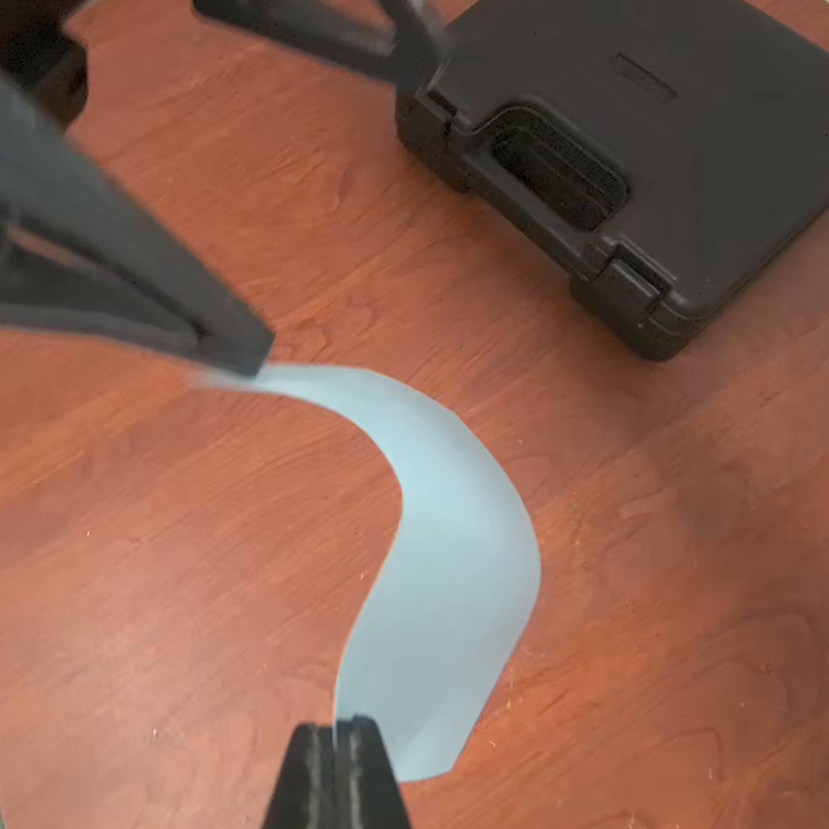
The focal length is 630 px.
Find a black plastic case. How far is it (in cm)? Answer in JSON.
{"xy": [645, 121], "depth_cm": 35.1}
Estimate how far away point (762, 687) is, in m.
0.317
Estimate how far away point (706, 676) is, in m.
0.321
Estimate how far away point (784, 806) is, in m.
0.300
